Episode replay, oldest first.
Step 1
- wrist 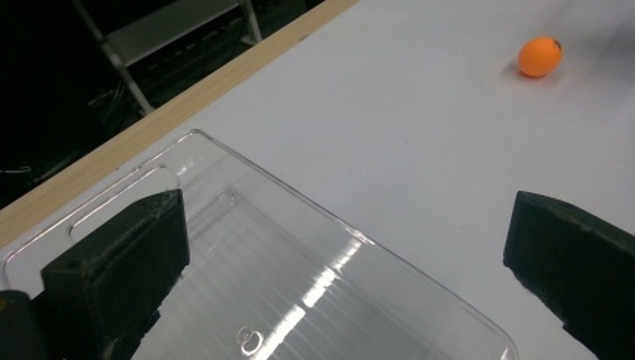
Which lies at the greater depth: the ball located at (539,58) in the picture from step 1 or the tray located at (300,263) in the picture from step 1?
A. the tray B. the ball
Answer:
B
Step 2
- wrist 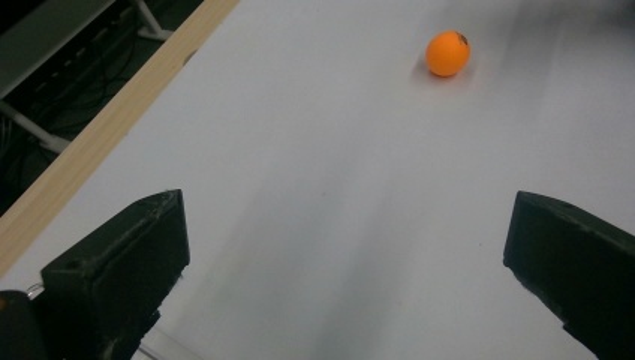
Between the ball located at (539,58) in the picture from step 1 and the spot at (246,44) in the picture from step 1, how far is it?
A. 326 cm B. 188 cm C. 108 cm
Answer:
B
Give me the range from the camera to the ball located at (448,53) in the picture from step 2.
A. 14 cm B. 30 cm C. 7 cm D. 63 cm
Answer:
B
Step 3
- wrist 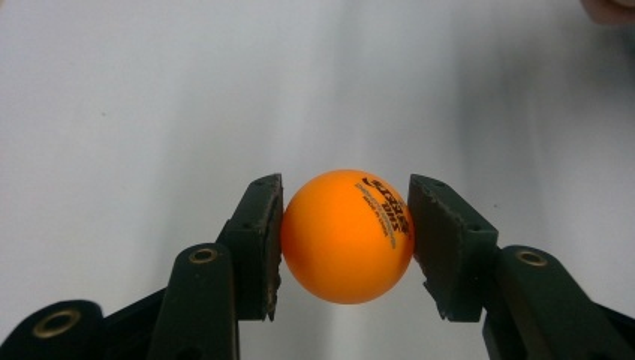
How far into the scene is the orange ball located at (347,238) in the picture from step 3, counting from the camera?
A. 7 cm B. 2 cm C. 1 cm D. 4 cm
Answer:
A
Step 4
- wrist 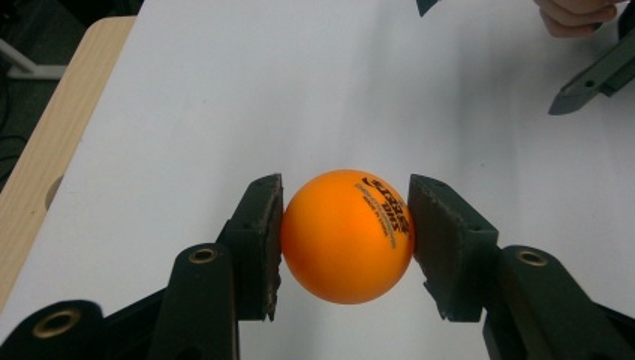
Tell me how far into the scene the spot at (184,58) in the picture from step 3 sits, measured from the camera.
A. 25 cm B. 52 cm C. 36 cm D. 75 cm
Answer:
A
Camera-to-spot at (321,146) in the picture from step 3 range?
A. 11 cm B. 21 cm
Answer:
B
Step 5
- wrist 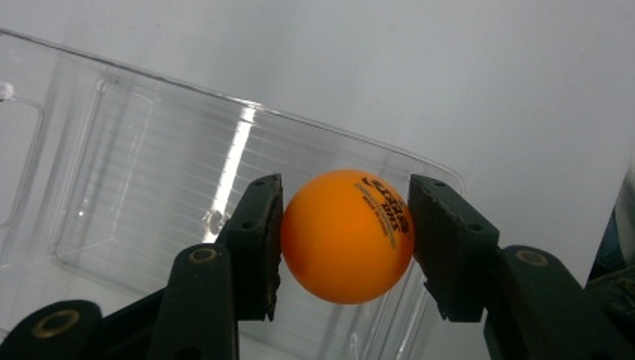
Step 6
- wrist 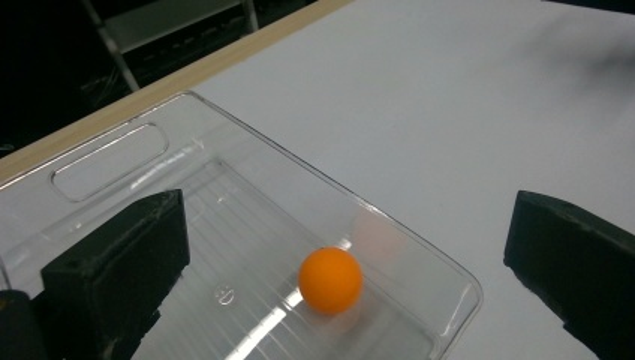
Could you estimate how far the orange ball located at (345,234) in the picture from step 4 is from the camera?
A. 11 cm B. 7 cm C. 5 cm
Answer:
B
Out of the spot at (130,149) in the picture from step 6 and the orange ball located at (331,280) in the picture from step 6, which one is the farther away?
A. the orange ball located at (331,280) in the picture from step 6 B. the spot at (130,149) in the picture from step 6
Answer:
B
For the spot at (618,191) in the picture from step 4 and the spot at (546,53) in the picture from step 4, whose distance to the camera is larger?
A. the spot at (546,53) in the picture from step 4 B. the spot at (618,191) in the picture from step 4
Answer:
A
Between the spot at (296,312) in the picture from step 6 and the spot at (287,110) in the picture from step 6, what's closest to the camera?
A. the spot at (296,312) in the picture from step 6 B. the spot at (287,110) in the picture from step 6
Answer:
A
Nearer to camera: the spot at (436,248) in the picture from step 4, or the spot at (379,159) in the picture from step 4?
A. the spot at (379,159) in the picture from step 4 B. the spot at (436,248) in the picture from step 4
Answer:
B
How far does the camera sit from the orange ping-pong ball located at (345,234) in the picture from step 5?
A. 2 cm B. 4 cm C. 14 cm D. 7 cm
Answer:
D
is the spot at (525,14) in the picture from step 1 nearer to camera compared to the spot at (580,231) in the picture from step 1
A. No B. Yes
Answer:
A
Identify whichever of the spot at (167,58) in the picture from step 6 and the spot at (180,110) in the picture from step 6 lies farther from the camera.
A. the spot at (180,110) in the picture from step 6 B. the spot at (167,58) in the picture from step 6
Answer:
B
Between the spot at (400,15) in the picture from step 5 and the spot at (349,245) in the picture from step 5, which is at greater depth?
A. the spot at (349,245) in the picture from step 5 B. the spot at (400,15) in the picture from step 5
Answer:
B
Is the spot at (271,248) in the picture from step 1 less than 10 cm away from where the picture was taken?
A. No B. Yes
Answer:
A
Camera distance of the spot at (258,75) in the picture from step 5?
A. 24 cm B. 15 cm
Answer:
A
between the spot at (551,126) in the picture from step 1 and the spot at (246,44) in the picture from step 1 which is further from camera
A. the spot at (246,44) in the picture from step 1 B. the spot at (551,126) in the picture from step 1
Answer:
A
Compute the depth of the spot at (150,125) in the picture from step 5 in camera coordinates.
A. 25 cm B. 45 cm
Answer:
A
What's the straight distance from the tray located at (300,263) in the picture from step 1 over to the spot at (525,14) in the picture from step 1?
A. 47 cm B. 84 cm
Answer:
A
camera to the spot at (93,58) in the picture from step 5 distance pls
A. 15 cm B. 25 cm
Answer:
B
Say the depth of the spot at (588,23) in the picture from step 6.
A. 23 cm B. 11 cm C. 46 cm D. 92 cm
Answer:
C
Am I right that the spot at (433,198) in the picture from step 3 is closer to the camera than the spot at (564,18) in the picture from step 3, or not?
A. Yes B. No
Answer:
A
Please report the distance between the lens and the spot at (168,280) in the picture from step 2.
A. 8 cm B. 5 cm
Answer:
A
